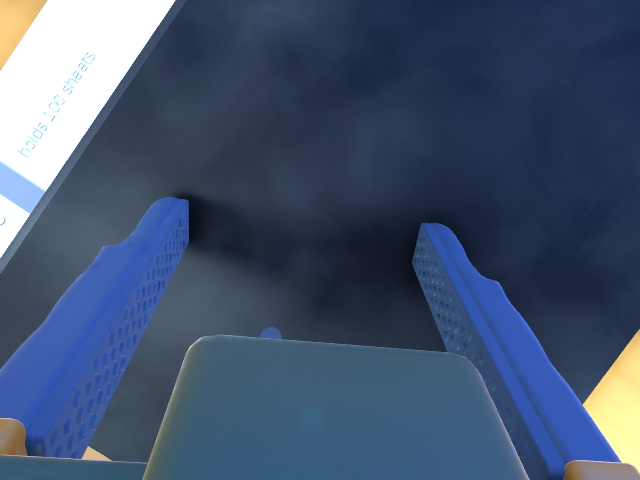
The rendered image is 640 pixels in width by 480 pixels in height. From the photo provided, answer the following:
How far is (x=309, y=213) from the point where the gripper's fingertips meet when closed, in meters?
0.007

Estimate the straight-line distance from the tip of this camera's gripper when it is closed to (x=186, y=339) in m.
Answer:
0.058

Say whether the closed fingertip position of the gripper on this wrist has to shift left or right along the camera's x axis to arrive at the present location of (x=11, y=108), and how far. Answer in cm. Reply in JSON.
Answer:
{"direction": "left", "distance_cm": 10.0}

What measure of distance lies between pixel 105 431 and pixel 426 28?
18.6 centimetres

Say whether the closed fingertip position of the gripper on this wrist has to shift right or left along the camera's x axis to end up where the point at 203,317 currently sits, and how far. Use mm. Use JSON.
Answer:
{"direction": "left", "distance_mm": 37}

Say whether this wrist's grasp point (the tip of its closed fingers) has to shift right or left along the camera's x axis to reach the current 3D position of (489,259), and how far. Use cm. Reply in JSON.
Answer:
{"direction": "right", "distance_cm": 6.9}

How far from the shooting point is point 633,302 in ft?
0.597

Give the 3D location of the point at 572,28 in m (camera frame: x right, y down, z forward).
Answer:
(0.091, -0.076, 0.171)

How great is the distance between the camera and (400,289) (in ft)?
0.577

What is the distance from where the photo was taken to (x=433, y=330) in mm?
178

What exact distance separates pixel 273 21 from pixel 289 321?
0.106 meters

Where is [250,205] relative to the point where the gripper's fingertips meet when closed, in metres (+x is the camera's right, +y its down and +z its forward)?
(-0.019, -0.010, 0.001)

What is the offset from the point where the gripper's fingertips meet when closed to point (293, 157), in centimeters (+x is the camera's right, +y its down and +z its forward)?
(-0.4, -2.7, 0.0)

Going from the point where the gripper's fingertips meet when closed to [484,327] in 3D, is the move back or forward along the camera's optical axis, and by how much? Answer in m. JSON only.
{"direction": "back", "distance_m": 0.055}

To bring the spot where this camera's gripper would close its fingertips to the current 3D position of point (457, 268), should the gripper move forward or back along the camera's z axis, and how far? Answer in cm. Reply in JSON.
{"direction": "back", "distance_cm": 3.1}

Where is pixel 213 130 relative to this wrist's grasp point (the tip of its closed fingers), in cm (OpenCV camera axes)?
(-3.2, -3.6, -0.2)

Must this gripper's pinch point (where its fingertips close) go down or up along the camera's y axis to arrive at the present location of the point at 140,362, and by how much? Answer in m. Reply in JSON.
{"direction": "down", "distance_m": 0.047}

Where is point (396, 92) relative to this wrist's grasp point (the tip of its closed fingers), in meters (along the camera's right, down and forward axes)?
(0.033, -0.050, 0.000)

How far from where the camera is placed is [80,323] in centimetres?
9.7

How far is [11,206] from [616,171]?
219 millimetres
